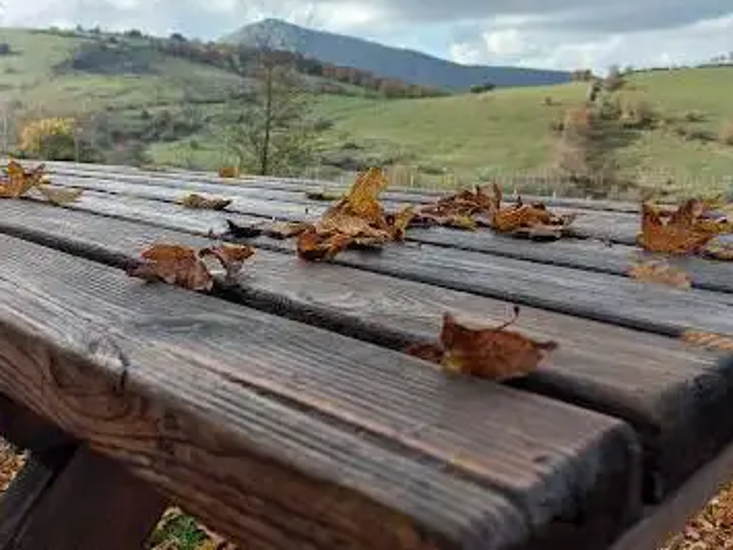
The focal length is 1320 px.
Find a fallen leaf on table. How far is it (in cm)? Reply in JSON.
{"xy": [484, 350], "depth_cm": 84.4}
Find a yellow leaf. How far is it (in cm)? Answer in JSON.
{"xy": [729, 346], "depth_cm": 89.5}
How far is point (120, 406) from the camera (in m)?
0.85
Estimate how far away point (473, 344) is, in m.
0.85
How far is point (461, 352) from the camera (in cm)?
84.9
